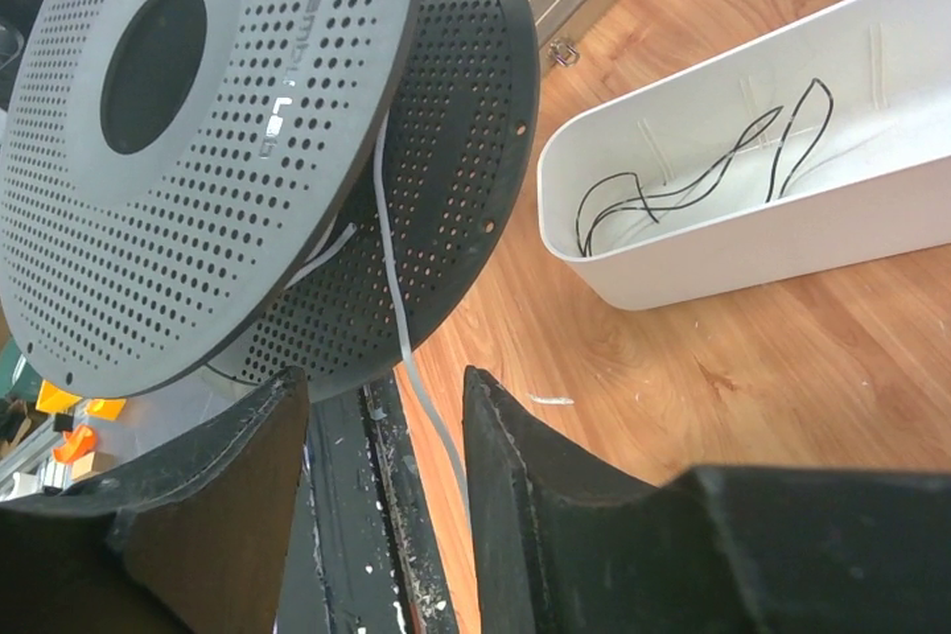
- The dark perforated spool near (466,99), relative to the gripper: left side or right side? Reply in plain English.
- right
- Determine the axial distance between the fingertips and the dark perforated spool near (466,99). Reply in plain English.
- Estimated 8 cm.
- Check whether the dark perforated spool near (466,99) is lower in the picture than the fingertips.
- No.
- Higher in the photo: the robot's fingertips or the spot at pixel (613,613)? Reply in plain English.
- The robot's fingertips are higher in the photo.
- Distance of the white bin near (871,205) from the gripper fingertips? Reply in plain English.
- The white bin is 24 cm away.
